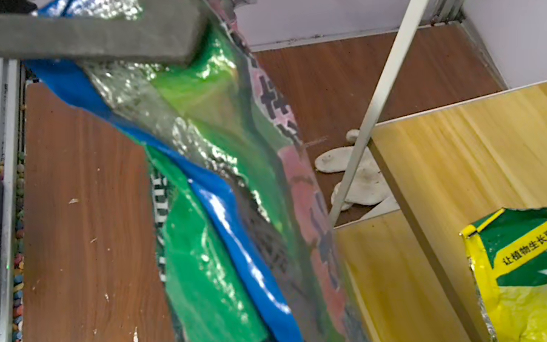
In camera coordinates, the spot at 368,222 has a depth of 0.469 m.
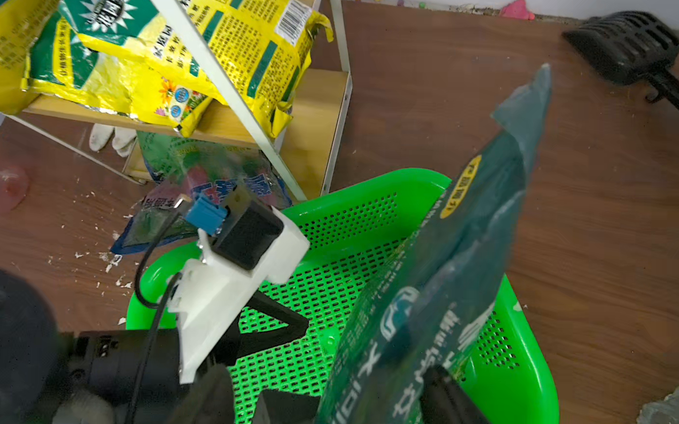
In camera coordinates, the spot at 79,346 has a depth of 0.165 m.
